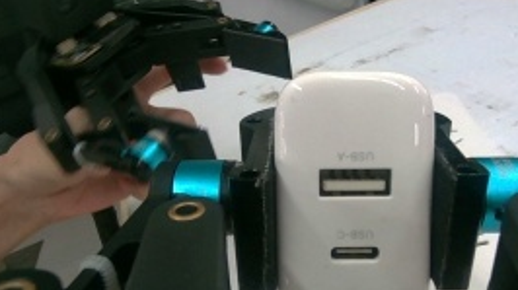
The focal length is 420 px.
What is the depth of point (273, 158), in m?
0.09
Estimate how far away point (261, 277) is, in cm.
9.0
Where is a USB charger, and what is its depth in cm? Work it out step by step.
Pixel: (353, 197)
Edges: (279, 203), (429, 203)
Apparent size = 429 - 279 = 150 px
Real size ≈ 3.3 cm
Distance = focal length * real size / apparent size = 420 * 3.3 / 150 = 9.2 cm
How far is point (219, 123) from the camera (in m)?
0.45
